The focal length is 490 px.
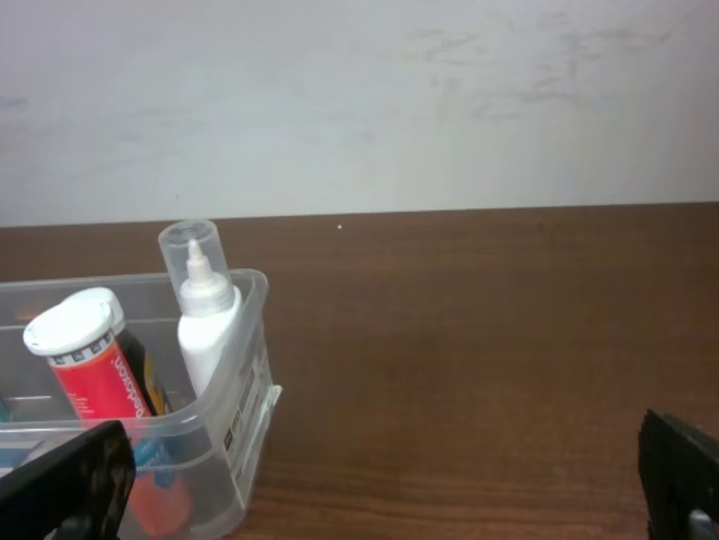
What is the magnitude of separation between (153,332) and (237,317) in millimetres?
101

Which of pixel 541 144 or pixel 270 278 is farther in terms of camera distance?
pixel 541 144

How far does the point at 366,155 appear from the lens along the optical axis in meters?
0.600

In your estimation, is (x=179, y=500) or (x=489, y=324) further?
(x=489, y=324)

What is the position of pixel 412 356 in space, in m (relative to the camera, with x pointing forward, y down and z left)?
(0.381, 0.067, -0.042)

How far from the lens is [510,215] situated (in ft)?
1.935

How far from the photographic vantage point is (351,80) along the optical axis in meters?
0.559

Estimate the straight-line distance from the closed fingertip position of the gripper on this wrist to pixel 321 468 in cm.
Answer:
22.3

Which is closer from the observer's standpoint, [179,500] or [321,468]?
[179,500]

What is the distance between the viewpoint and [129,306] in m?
0.331

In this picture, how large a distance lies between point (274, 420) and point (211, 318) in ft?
0.345

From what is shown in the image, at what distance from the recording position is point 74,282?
0.326m

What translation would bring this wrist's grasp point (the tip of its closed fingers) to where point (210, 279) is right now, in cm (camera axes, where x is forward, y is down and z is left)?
(17.2, -2.9, 8.2)

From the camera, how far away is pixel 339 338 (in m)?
0.409

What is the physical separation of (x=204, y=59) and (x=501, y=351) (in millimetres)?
467

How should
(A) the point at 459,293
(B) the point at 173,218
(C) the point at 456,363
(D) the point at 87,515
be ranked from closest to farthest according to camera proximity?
(D) the point at 87,515 → (C) the point at 456,363 → (A) the point at 459,293 → (B) the point at 173,218

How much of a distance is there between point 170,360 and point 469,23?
0.447 metres

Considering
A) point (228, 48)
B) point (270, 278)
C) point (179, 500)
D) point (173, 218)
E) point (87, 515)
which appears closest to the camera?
point (87, 515)

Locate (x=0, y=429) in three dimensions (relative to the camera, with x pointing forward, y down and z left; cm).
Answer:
(22.0, 7.2, 16.2)

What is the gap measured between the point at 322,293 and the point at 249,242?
16.1 centimetres

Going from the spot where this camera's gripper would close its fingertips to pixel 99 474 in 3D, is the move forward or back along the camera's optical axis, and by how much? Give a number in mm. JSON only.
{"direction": "back", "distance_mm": 20}

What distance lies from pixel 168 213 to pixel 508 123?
0.462m

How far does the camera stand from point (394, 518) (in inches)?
10.46

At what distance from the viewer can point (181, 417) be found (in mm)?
214

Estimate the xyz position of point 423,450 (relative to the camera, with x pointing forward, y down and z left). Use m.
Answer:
(0.302, 0.112, -0.040)

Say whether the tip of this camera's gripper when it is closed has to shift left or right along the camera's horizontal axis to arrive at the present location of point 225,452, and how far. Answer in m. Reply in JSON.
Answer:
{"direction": "left", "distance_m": 0.068}

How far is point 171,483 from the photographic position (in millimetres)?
235
